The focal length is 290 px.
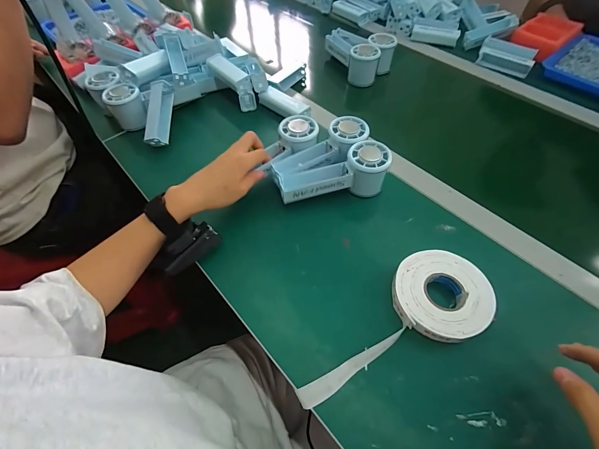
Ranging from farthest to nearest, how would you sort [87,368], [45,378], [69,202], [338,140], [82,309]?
[69,202] > [338,140] > [82,309] > [87,368] > [45,378]

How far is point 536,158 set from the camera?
3.251 ft

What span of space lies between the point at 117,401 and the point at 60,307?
12.7 cm

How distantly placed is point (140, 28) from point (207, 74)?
0.20 meters

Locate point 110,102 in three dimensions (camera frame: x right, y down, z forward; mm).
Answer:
(-301, -195, 468)

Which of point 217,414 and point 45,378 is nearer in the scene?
point 45,378

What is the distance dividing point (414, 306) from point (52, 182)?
679 mm

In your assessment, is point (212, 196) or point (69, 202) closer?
point (212, 196)

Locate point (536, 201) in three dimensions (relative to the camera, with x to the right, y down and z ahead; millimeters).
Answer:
(842, -81, 1046)

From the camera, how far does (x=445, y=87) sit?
834 millimetres

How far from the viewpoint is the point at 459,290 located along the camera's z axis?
32.8 centimetres

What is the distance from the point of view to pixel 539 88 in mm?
574

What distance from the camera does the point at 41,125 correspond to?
0.58m

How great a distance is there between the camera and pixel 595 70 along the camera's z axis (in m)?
0.58

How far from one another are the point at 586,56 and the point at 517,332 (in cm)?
66.6

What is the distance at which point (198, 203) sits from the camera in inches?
13.56

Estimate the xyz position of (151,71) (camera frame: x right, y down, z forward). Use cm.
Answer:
(-25.9, -27.0, 51.7)

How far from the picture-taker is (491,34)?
62.3cm

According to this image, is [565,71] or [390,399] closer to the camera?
[390,399]

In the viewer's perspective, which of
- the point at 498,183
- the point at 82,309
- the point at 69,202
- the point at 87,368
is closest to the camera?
the point at 87,368

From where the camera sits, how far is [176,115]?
532 millimetres

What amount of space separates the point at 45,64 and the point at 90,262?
58.2 cm

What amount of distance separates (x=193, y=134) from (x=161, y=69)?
129 mm
